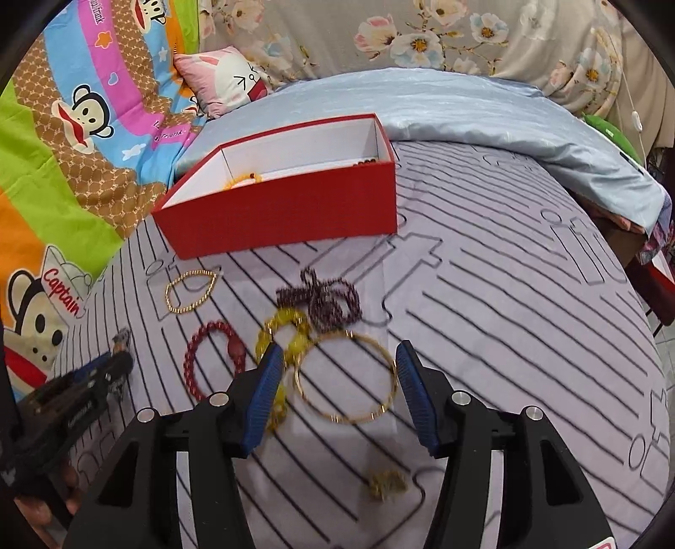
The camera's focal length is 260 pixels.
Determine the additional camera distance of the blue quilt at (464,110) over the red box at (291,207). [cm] 19.7 cm
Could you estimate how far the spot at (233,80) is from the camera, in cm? 70.6 cm
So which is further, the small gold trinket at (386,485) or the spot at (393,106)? the spot at (393,106)
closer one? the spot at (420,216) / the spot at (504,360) the spot at (504,360)
